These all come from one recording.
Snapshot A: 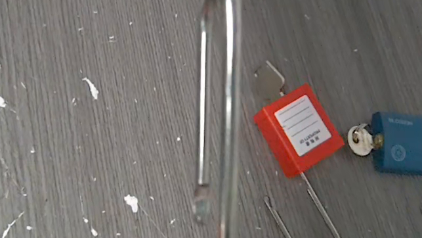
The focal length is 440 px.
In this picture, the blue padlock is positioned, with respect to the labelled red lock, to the right.
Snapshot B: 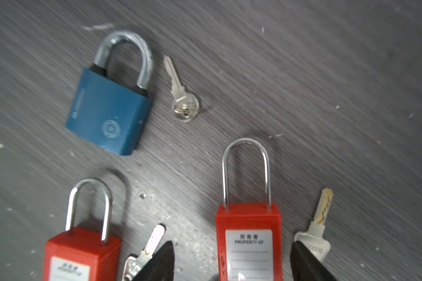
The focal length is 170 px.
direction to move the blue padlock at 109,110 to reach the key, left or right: right
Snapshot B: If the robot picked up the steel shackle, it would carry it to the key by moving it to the right in the frame.
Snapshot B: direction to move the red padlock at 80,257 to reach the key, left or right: right
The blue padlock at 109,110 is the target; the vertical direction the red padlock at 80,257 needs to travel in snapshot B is up.
